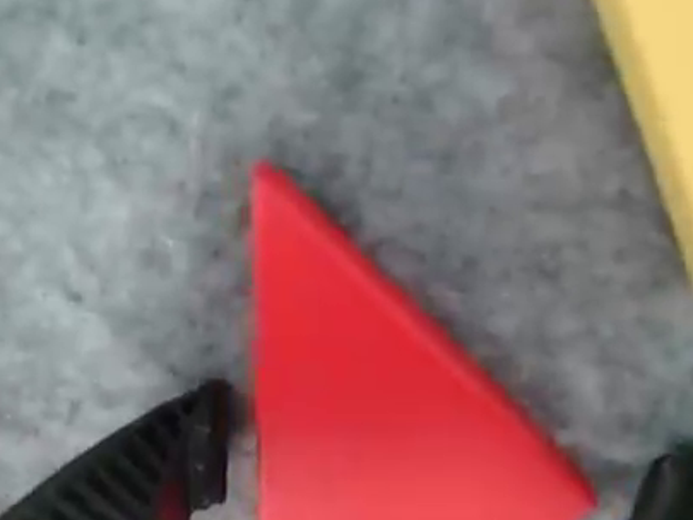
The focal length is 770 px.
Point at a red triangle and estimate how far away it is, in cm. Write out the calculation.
Pixel: (409, 483)
Edge pixels: (259, 430), (533, 426)
Size in pixels = √((533 − 259)² + (430 − 426)²) = 274 px
Real size ≈ 3.9 cm
Depth = focal length × real size ÷ size in pixels = 770 × 3.9 ÷ 274 = 11.0 cm
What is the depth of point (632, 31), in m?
0.088
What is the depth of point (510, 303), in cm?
10.9
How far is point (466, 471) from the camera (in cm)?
11.4
